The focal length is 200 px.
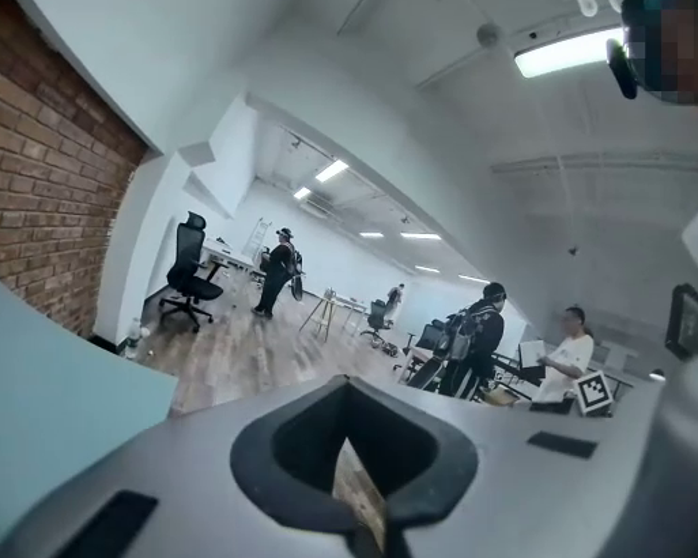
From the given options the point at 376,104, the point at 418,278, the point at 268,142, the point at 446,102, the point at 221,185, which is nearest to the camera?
the point at 376,104

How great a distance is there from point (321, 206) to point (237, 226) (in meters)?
2.346

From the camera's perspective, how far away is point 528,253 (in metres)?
3.432

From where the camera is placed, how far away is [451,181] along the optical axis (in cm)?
209.5

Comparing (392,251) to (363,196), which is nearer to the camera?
(363,196)

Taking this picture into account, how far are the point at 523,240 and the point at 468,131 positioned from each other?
7.851ft

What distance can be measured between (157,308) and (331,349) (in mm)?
2582

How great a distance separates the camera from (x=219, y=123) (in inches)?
39.08

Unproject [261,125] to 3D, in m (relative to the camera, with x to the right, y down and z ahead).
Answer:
(-1.522, -2.717, 2.942)

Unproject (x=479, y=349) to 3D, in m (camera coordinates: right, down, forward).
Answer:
(0.948, 0.509, 1.314)

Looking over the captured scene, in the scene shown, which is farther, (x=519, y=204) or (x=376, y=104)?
(x=519, y=204)

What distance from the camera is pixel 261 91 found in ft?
3.645

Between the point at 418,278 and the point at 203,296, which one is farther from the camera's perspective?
the point at 418,278

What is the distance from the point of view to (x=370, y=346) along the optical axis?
452.2cm

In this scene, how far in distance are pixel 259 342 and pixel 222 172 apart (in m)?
2.313

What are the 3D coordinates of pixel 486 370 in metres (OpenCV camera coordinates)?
(1.011, 0.676, 1.285)

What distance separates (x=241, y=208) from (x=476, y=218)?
5318 mm

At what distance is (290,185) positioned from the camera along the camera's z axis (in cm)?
506.1

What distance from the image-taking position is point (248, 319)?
9.670 ft

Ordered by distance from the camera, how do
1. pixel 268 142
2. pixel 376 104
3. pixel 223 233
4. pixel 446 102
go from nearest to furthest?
pixel 376 104 < pixel 446 102 < pixel 268 142 < pixel 223 233

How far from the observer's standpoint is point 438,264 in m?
5.212

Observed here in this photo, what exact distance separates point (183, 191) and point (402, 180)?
225.1cm

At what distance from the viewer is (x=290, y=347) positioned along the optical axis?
8.825ft
